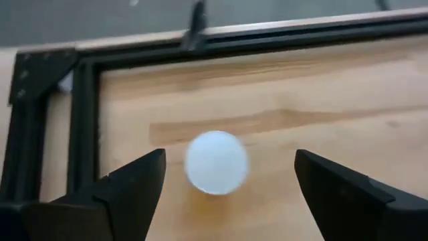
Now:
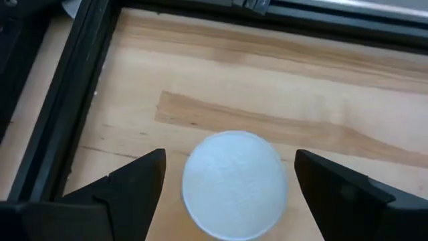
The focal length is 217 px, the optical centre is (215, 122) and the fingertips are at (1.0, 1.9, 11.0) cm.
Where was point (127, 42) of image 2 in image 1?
[113, 97]
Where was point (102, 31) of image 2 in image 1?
[93, 93]
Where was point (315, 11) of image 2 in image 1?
[241, 39]
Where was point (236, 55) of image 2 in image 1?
[194, 83]
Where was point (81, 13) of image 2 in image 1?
[75, 84]
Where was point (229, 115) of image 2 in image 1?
[202, 126]
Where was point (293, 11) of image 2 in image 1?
[226, 43]
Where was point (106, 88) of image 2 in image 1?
[108, 134]
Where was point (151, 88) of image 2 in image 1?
[141, 124]
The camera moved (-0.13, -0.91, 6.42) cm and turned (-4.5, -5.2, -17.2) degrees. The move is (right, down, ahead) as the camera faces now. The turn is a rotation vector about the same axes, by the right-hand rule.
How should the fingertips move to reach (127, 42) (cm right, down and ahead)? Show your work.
Match in image 1: (113, 97)
Lens distortion: small
With the camera's turn undone = (113, 97) rotated by (4.5, 5.2, 17.2) degrees = (148, 55)
Disparity in x = 148 − 127 = 21 px
Pixels from centre = 148 − 215 = -67 px
Depth = (focal length × move right − pixels from centre × move ahead) / disparity = (217 × (-0.13) − (-67) × 6.42) / 21 = (-28.21 − (-430.14)) / 21 = 401.93 / 21 = 19.1 cm
Right of the camera = (x − centre x) × depth / focal length = (127 − 215) × 19.1 / 217 = -7.7 cm
Down from the camera = (y − centre y) × depth / focal length = (42 − 122) × 19.1 / 217 = -7.0 cm
From the fingertips = (right, down, depth) − fingertips = (-7.7, -7.0, 19.1) − (1.0, 1.9, 11.0) = (-8.7, -8.9, 8.1) cm
Between the fingers? no
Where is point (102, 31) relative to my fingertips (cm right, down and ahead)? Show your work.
Match in image 1: (93, 93)
Lens distortion: small
With the camera's turn undone = (93, 93) rotated by (4.5, 5.2, 17.2) degrees = (131, 46)
Disparity in x = 131 − 102 = 29 px
Pixels from centre = 131 − 215 = -84 px
Depth = (focal length × move right − pixels from centre × move ahead) / disparity = (217 × (-0.13) − (-84) × 6.42) / 29 = (-28.21 − (-539.28)) / 29 = 511.07 / 29 = 17.6 cm
Right of the camera = (x − centre x) × depth / focal length = (102 − 215) × 17.6 / 217 = -9.2 cm
Down from the camera = (y − centre y) × depth / focal length = (31 − 122) × 17.6 / 217 = -7.4 cm
From the fingertips = (right, down, depth) − fingertips = (-9.2, -7.4, 17.6) − (1.0, 1.9, 11.0) = (-10.2, -9.3, 6.6) cm
Between the fingers? no
